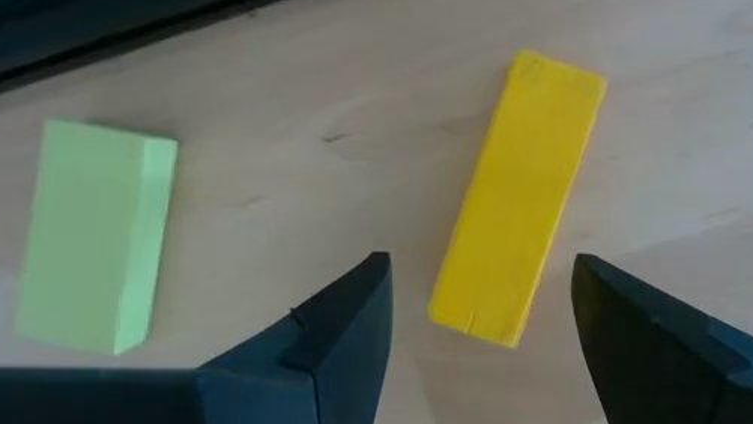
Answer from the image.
remaining gripper advance to the light green block located at (95,233):
2.0 cm
remaining gripper advance to the yellow block located at (519,193):
2.2 cm
the light green block located at (95,233) L-R distance from jaws:
left by 10.1 cm
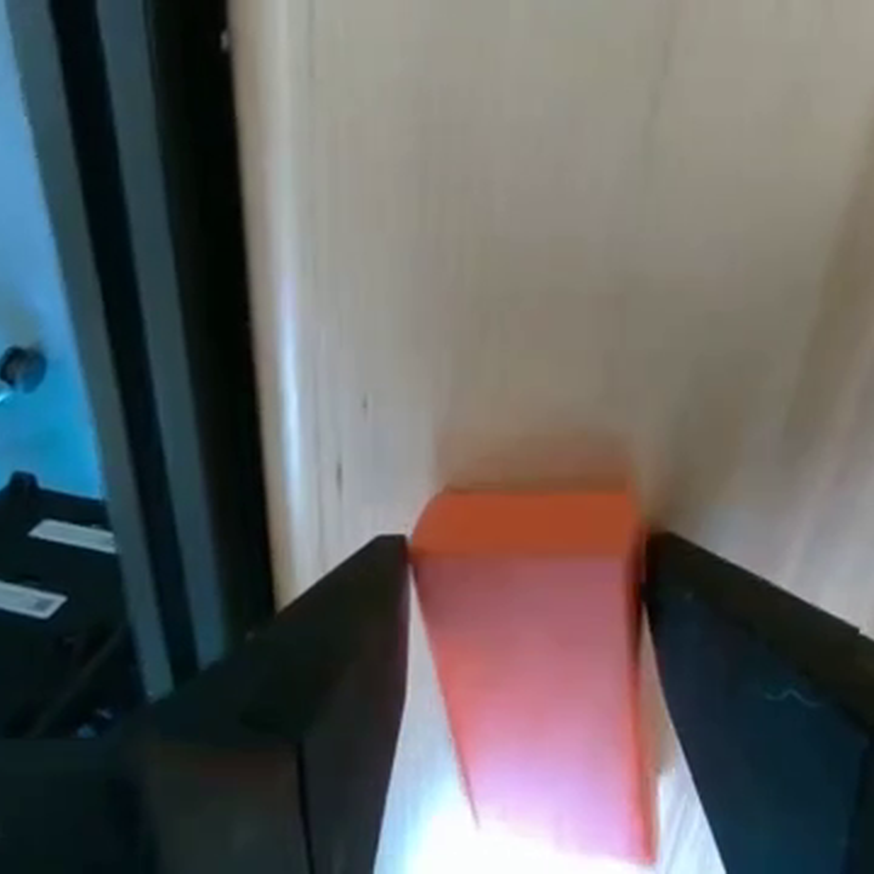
the red block L-R distance from jaws:
left by 0.3 cm
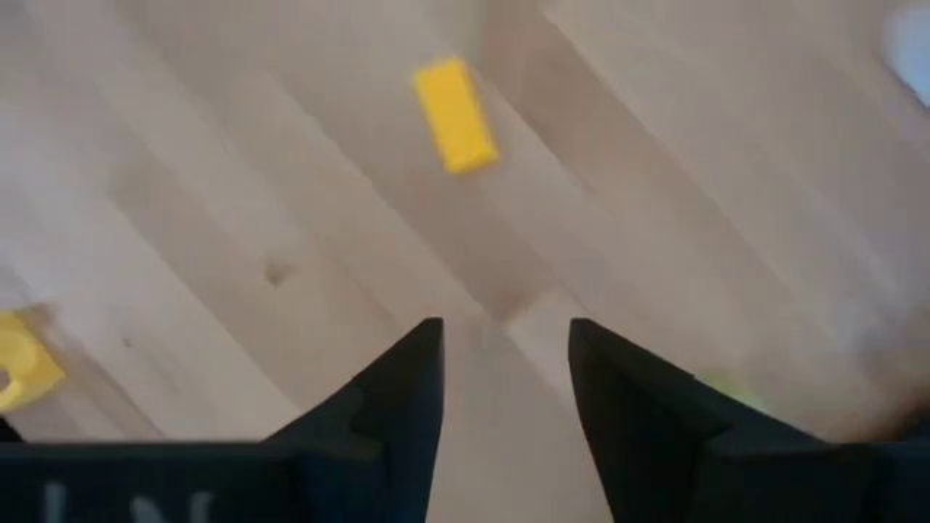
the yellow block L-R distance from jaws:
left by 1.6 cm
